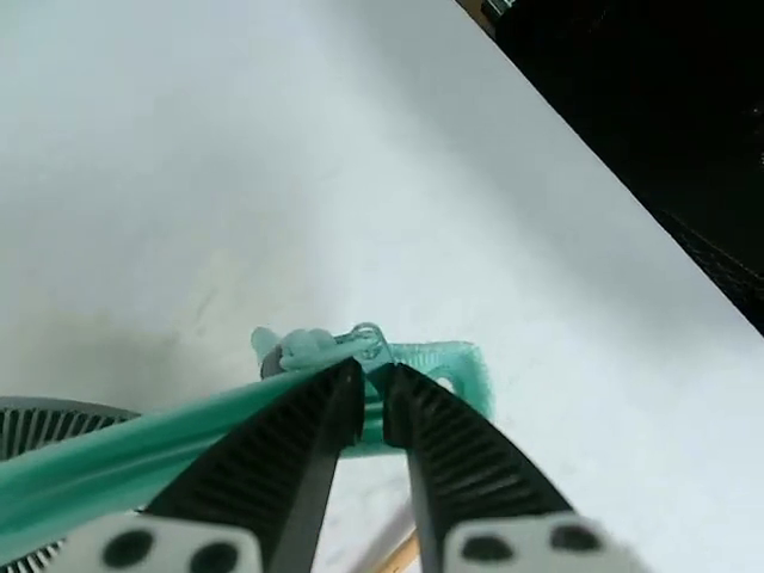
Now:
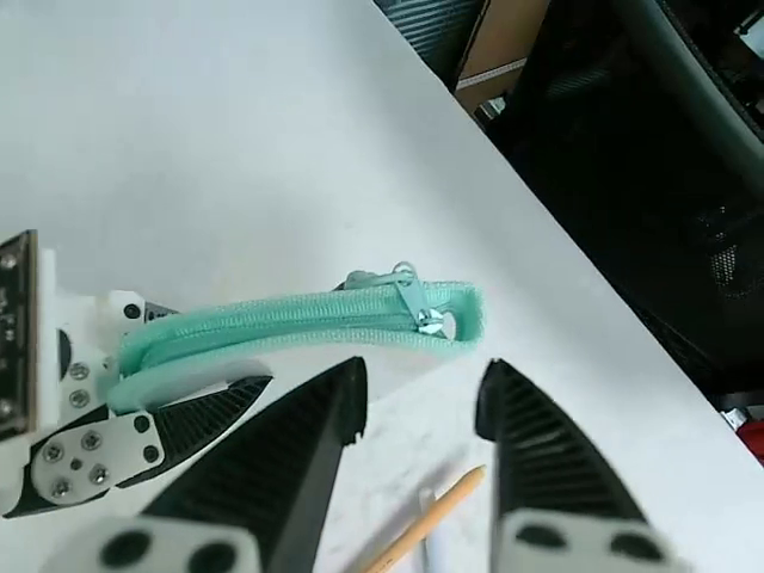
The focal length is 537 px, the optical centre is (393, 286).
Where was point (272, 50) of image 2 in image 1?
out of view
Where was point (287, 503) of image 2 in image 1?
on the gripper
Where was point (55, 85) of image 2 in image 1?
out of view
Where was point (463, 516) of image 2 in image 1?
hidden
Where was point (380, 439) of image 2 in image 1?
hidden
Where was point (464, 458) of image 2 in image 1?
hidden
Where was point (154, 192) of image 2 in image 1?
[44, 160]
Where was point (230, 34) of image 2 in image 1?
out of view
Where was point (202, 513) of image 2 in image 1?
on the gripper
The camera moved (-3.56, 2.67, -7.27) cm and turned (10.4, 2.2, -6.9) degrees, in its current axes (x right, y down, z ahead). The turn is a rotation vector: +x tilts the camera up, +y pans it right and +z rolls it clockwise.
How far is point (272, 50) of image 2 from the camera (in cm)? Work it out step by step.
Match in image 1: out of view, so can't triangulate
Depth ≈ 47.0 cm
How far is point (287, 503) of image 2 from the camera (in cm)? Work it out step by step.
Match in image 1: it moves with the camera, so can't triangulate
Depth ≈ 8.6 cm
